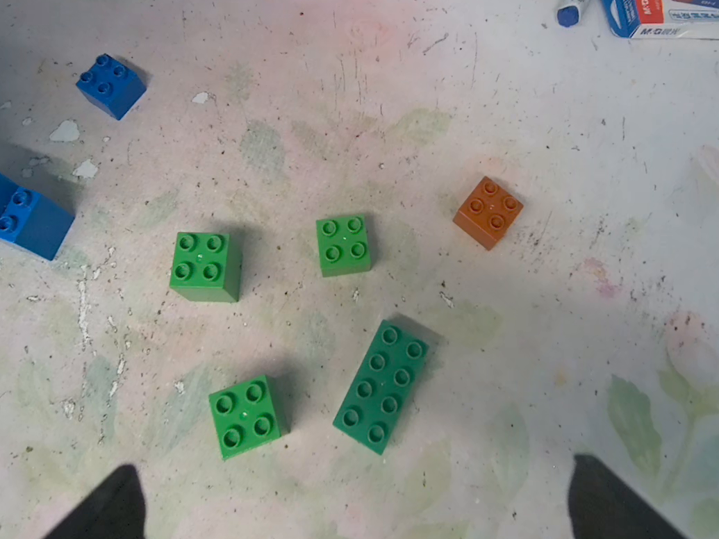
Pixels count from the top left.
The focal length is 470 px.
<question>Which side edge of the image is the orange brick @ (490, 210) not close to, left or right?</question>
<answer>left</answer>
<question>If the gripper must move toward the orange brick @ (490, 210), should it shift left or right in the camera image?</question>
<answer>right</answer>
